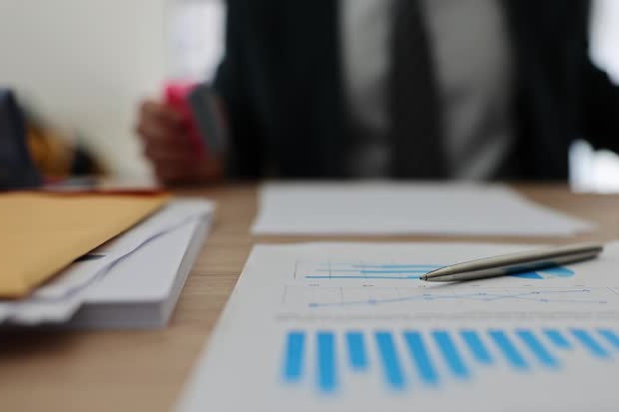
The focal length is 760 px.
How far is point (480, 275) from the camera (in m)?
0.335
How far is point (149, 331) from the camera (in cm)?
28.0
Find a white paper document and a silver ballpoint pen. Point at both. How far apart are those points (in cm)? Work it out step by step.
White paper document: at (405, 211), depth ≈ 54.0 cm
Silver ballpoint pen: at (514, 262), depth ≈ 34.3 cm
Offset in the image plane ≈ 4.8 cm
Depth offset = 54.0 − 34.3 = 19.7 cm
Straight-line distance = √(offset in the image plane² + depth offset²) = √(4.8² + 19.7²) = 20.3 cm
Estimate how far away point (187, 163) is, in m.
0.676
